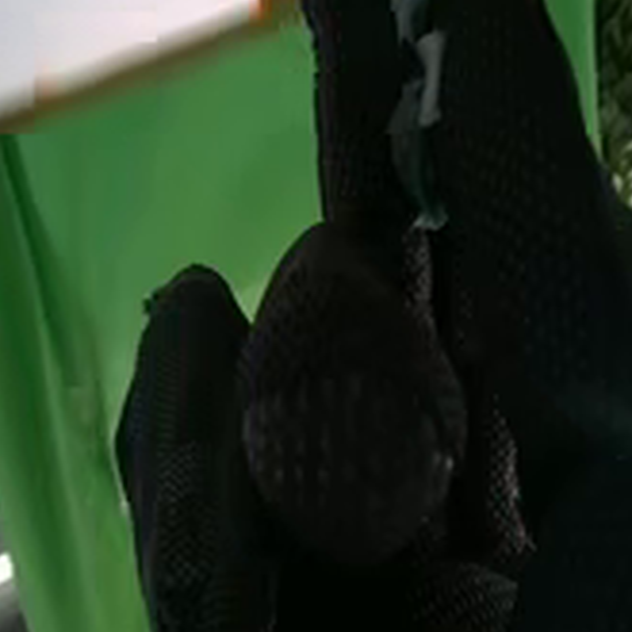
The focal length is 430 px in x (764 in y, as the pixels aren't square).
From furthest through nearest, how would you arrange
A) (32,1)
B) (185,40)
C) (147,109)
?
(147,109), (185,40), (32,1)

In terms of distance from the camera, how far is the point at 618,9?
244.3cm

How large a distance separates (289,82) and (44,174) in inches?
24.57

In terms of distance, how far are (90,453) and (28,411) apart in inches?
6.41

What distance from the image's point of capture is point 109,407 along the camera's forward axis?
1177 mm

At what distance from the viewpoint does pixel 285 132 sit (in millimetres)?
1190

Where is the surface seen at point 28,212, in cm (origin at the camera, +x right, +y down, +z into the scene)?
(-72.1, -14.7, 113.2)

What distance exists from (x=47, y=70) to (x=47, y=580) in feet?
3.79

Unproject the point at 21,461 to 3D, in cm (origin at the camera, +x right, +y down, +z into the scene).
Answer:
(-76.1, 21.2, 116.5)

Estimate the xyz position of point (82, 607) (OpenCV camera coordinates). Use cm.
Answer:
(-63.2, 44.5, 121.2)

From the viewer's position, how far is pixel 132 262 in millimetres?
1158

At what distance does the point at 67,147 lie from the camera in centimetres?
110.7

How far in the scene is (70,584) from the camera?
47.33 inches

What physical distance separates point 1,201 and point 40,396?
0.29 m

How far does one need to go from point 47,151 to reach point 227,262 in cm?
45.5

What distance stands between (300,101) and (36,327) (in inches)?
30.23

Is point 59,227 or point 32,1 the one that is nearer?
point 32,1

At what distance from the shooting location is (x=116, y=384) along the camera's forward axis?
117.7cm

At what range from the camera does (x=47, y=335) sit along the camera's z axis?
1156 mm

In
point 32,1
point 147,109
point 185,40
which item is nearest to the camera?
point 32,1

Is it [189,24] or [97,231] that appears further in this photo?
[97,231]

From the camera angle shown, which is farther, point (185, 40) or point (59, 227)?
point (59, 227)

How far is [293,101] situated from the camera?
46.61 inches
